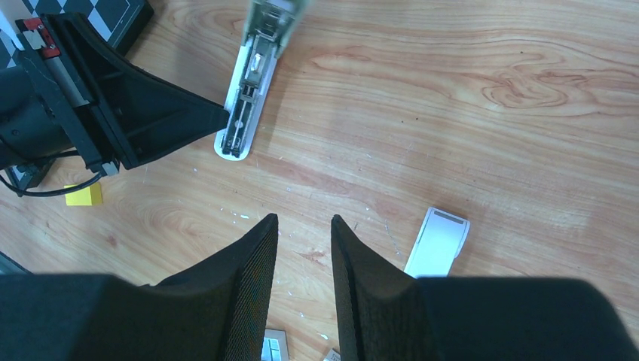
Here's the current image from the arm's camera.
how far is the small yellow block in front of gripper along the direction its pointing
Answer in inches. Approximately 5.6in
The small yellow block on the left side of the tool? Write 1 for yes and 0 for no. 1
